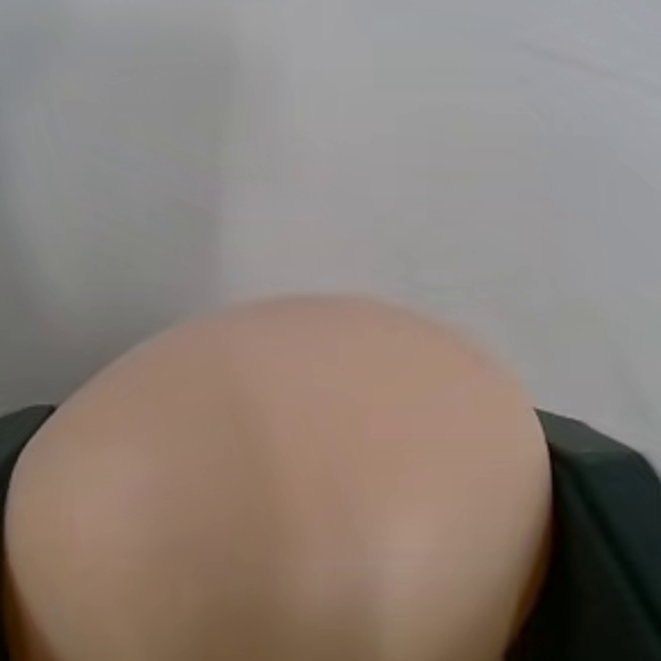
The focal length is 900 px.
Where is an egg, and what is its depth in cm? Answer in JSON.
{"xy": [280, 521], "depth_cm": 6.5}
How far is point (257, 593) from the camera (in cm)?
6.4
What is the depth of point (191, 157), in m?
0.14
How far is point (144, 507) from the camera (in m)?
0.07
